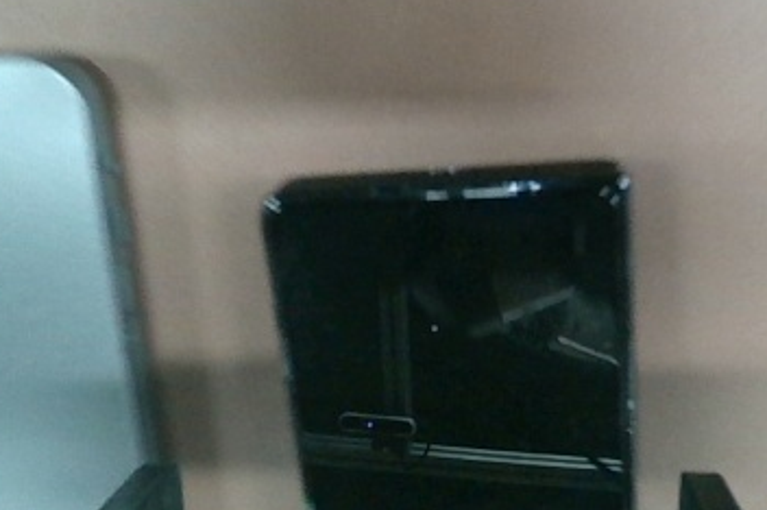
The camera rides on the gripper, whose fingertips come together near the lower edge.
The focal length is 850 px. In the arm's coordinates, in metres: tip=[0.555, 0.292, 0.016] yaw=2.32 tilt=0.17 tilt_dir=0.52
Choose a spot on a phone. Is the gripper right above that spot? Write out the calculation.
Phone: pixel (458, 402)
Where the gripper would land: (442, 478)
Error right in the picture ≈ 0.004 m
Error up in the picture ≈ 0.017 m
Picture right, in the arm's axes = (cos(yaw), sin(yaw)) = (cos(2.32), sin(2.32)) = (-0.681, 0.732)
Picture up, in the arm's axes = (-sin(yaw), cos(yaw)) = (-0.732, -0.681)
Move = error right × picture right + error up × picture up = 0.004 × (-0.681, 0.732) + 0.017 × (-0.732, -0.681) = (-0.015, -0.009) m
Goal = tip + move = (0.555, 0.292) + (-0.015, -0.009) = (0.540, 0.283) m
Distance to move = √((-0.015)² + (-0.009)²) = 0.017 m
Lined up (within 0.02 m)? 0.017 < 0.02, so yes
